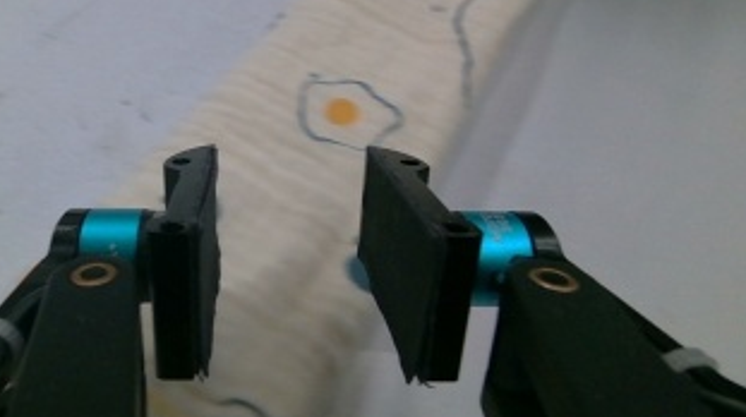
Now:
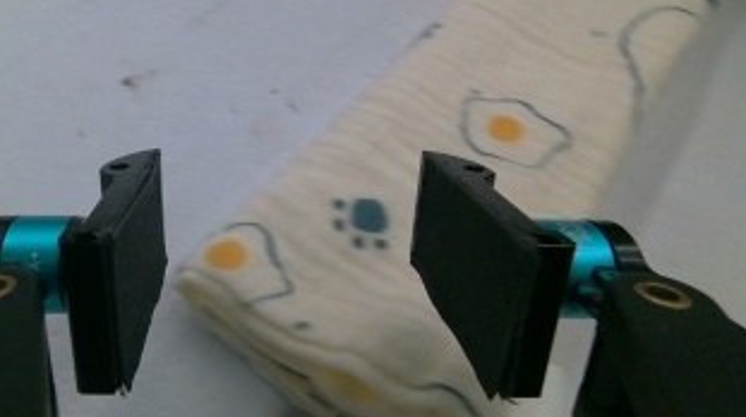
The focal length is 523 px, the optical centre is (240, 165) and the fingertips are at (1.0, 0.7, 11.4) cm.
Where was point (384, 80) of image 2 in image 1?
[225, 75]
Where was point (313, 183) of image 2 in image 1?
[149, 190]
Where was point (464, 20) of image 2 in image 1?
[306, 6]
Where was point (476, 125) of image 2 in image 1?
[313, 110]
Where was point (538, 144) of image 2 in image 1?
[371, 126]
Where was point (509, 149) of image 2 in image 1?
[344, 133]
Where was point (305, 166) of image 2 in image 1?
[146, 175]
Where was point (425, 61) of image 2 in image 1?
[265, 50]
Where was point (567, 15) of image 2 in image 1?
out of view
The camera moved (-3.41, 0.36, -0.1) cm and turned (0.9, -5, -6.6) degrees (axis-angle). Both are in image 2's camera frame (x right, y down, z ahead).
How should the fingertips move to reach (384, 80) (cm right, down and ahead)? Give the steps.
In image 1: (225, 75)
Lens distortion: small
Without the rotation = (225, 75) rotated by (-0.9, 5, 6.6) degrees = (281, 85)
Disparity in x = 281 - 384 = -103 px
Pixels from centre = 281 - 240 = 41 px
Depth = (focal length × move right - pixels from centre × move ahead) / disparity = (523 × (-3.41) - 41 × (-0.1)) / (-103) = (-1783.43 - (-4.1)) / (-103) = -1779.33 / (-103) = 17.3 cm
Right of the camera = (x - centre x) × depth / focal length = (384 - 240) × 17.3 / 523 = 4.8 cm
Down from the camera = (y - centre y) × depth / focal length = (80 - 165) × 17.3 / 523 = -2.8 cm
Offset = (right, down, depth) - fingertips = (4.8, -2.8, 17.3) - (1.0, 0.7, 11.4) = (3.8, -3.5, 5.9) cm
Between the fingers? no
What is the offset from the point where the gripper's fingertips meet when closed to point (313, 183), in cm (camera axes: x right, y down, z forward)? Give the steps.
In image 1: (149, 190)
Lens distortion: small
Without the rotation = (149, 190) rotated by (-0.9, 5, 6.6) degrees = (193, 190)
Disparity in x = 193 - 313 = -120 px
Pixels from centre = 193 - 240 = -47 px
Depth = (focal length × move right - pixels from centre × move ahead) / disparity = (523 × (-3.41) - (-47) × (-0.1)) / (-120) = (-1783.43 - 4.7) / (-120) = -1788.13 / (-120) = 14.9 cm
Right of the camera = (x - centre x) × depth / focal length = (313 - 240) × 14.9 / 523 = 2.1 cm
Down from the camera = (y - centre y) × depth / focal length = (183 - 165) × 14.9 / 523 = 0.5 cm
Offset = (right, down, depth) - fingertips = (2.1, 0.5, 14.9) - (1.0, 0.7, 11.4) = (1.1, -0.2, 3.5) cm
Between the fingers? no
